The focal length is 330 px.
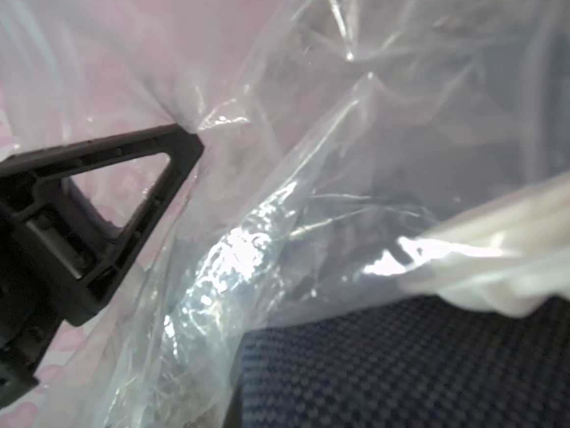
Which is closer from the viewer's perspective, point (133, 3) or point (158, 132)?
point (158, 132)

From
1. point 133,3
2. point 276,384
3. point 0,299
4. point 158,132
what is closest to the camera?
point 276,384

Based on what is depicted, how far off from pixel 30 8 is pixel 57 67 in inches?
2.75

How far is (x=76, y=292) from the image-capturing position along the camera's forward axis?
0.12 meters

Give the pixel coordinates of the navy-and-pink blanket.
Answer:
(458, 391)

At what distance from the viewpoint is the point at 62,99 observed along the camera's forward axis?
455 mm

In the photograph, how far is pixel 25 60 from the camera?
41.8 centimetres

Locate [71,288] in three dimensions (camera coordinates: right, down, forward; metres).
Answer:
(-0.083, 0.027, 0.124)

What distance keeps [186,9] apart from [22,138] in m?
0.30

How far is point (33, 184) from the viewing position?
0.12 meters

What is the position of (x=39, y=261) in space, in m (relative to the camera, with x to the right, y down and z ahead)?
(-0.091, 0.017, 0.117)

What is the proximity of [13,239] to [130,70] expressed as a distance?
0.46 metres

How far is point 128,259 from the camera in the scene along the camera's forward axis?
139 millimetres

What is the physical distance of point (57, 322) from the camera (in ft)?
0.41

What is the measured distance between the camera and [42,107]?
0.45m

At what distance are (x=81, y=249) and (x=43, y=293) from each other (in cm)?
1.9

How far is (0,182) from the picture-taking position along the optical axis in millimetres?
107

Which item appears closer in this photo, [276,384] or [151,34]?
[276,384]
